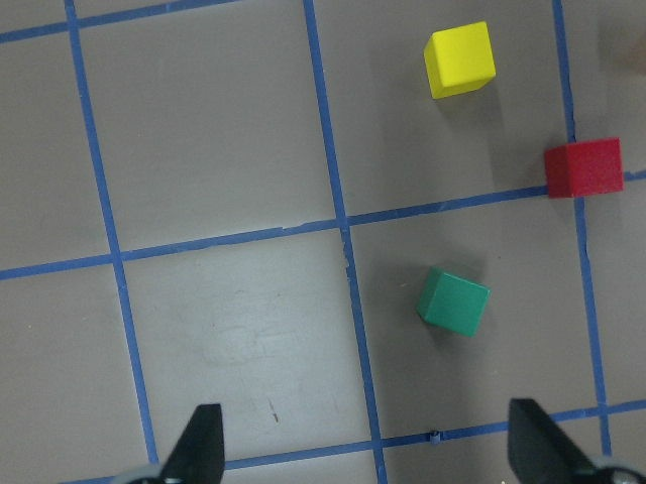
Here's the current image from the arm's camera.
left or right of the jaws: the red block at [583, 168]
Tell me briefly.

Confirmed: right.

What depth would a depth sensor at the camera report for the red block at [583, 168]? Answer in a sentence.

Its depth is about 425 millimeters.

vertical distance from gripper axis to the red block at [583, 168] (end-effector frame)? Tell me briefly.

Should be 95 millimeters up.

